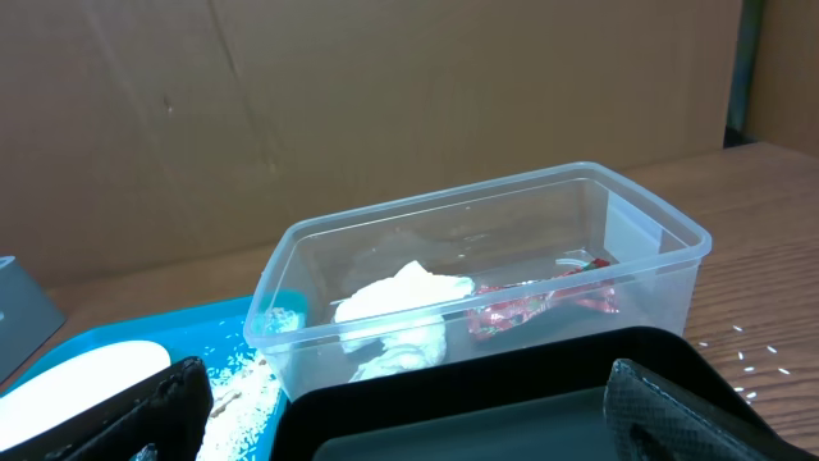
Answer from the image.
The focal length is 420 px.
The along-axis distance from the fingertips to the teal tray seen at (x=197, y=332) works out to 29.3 cm.
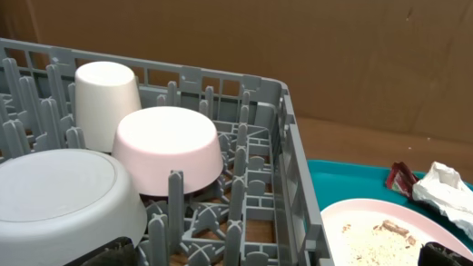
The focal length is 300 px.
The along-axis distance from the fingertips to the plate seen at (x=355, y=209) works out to 21.4 cm.
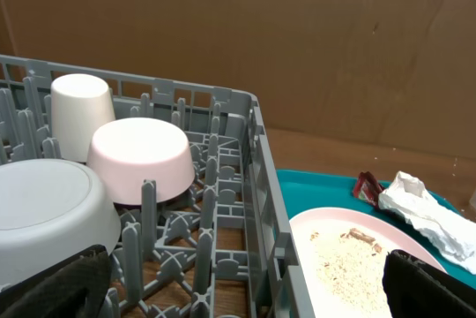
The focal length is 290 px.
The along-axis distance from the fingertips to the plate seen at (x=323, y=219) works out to 21.1 cm.
